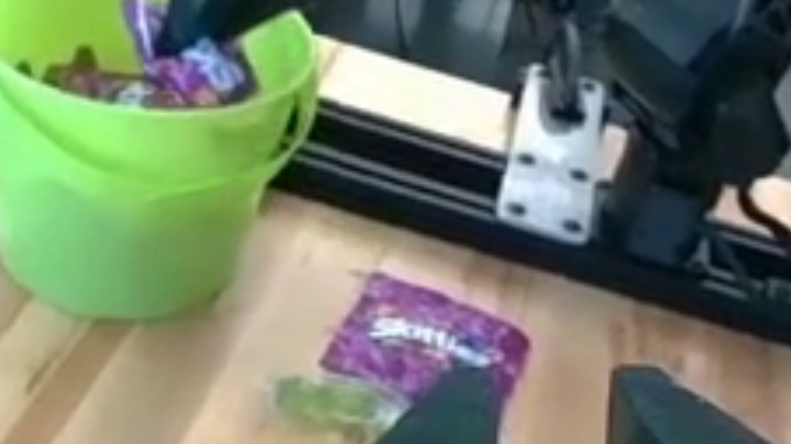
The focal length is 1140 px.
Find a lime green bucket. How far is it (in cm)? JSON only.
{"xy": [120, 183], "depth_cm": 42.5}
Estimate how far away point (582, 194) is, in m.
0.629
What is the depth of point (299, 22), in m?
0.498
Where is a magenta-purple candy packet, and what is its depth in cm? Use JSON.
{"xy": [407, 337], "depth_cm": 52.1}
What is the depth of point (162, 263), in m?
0.467
